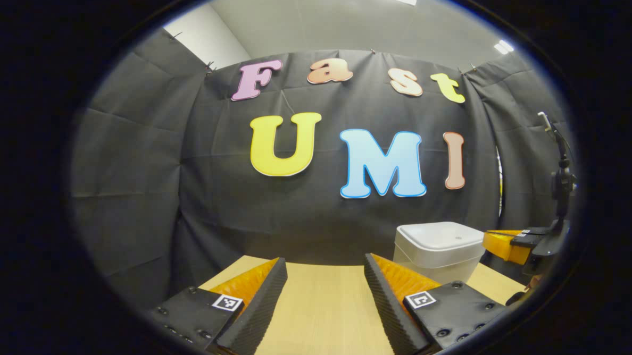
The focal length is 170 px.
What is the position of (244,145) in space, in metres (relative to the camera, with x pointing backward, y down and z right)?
(-0.782, -0.183, -0.353)

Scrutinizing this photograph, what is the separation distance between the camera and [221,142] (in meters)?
0.790

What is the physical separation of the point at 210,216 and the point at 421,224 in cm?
95.9

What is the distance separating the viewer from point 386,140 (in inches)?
28.05

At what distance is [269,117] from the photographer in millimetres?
773

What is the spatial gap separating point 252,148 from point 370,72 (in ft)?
2.603

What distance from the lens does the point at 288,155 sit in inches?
30.09

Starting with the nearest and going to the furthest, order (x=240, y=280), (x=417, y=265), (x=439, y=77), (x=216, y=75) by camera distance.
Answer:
1. (x=240, y=280)
2. (x=417, y=265)
3. (x=439, y=77)
4. (x=216, y=75)

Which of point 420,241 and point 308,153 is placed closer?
point 420,241

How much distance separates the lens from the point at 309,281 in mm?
566

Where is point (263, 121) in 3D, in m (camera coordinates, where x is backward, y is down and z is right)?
(-0.769, -0.311, -0.261)

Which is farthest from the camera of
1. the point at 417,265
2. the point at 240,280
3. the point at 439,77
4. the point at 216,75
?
the point at 216,75

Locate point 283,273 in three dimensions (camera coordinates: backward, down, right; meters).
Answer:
(-0.127, 0.096, -0.030)

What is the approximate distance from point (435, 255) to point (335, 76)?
99.8 centimetres

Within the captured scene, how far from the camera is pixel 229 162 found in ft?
2.548

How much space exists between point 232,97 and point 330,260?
114.5cm

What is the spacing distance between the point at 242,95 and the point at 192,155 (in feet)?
1.592

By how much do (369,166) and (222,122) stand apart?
81.4 centimetres

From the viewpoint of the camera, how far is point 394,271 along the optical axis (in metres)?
0.100

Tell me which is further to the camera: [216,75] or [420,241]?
[216,75]

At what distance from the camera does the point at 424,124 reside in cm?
66.4

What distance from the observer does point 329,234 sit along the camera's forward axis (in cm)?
71.9

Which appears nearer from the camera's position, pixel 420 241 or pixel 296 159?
pixel 420 241
